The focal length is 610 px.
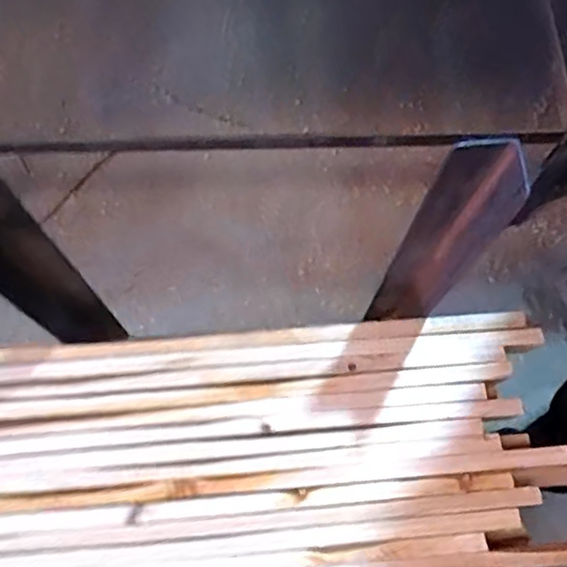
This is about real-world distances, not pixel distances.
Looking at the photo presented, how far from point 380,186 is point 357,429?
2.599ft

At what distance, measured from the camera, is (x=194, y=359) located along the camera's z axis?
52.9 cm

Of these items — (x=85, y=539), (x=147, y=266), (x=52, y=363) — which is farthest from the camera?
(x=147, y=266)

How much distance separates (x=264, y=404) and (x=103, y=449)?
0.140 m

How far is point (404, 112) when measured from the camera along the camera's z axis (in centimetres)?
133.2

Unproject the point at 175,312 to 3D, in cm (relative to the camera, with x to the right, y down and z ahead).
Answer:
(-20.6, 5.5, 115.3)

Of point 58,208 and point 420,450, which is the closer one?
point 420,450

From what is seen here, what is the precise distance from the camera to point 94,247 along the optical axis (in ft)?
3.856

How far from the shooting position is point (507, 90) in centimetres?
132.1

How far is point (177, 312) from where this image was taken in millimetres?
1153

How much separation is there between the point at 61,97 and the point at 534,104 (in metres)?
1.026

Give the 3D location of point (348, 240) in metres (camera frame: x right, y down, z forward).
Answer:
(0.129, -0.086, 1.214)

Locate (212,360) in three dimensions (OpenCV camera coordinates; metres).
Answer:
(-0.063, 0.067, 0.530)

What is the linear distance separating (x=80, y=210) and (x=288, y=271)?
44.0 cm

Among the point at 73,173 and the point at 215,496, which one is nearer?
the point at 215,496

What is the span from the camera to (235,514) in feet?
1.596

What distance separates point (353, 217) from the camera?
1.224 m

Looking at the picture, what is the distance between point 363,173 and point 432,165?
13.7 cm

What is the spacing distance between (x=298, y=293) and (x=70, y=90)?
0.695m

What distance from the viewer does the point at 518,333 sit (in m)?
0.547

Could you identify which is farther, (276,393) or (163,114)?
(163,114)

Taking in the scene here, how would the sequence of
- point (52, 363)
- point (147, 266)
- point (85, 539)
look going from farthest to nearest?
point (147, 266), point (52, 363), point (85, 539)

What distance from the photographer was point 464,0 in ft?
4.824
